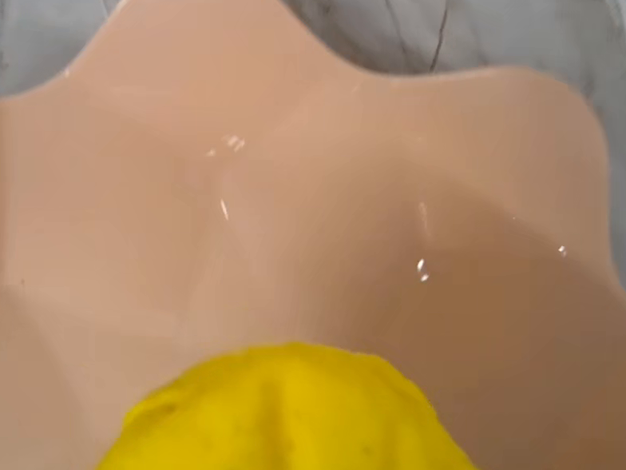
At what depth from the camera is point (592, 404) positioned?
148mm

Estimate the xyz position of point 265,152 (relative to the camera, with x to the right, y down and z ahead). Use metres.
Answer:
(-0.014, -0.022, 0.151)

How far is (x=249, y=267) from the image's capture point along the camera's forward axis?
165 mm

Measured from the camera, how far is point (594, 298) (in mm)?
142

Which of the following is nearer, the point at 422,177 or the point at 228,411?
the point at 228,411

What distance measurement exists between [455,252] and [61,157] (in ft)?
0.361

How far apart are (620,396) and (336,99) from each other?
4.04 inches

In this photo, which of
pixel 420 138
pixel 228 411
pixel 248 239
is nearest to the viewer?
pixel 228 411

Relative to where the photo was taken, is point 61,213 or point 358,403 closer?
point 358,403

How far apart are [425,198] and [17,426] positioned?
0.426ft

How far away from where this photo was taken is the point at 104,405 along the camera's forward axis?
0.524ft

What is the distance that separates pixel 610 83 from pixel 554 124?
10.7 cm

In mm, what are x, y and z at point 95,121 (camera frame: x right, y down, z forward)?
(-57, -28, 137)

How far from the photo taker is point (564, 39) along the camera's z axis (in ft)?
0.708

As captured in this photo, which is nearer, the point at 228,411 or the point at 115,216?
the point at 228,411

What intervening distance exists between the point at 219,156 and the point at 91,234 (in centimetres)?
4.2

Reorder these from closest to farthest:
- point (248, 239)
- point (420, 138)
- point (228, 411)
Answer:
point (228, 411), point (420, 138), point (248, 239)

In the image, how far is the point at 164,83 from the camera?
13.6 cm

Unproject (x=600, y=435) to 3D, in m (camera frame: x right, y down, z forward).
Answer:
(0.075, 0.049, 0.147)

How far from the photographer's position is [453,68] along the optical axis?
0.676ft

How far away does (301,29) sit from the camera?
0.446ft

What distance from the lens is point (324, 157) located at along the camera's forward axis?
0.491ft

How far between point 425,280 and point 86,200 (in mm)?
99
